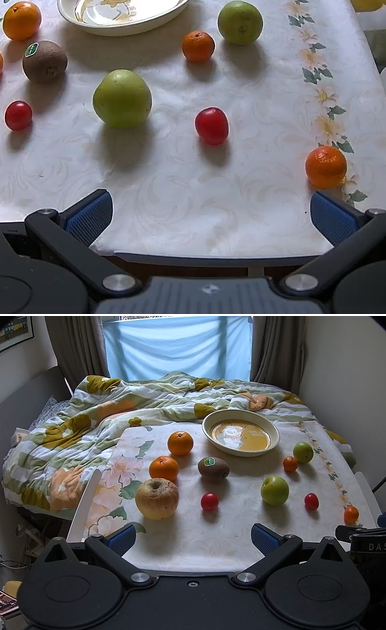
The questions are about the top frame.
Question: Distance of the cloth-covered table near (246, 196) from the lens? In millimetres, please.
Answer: Approximately 266 mm

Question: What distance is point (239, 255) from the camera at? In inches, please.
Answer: Approximately 9.5 in

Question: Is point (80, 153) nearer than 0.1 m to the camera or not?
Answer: Nope

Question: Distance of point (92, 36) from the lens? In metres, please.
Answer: Approximately 0.363 m

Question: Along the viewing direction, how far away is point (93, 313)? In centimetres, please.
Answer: Approximately 5.2 cm

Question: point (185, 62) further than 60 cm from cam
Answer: Nope

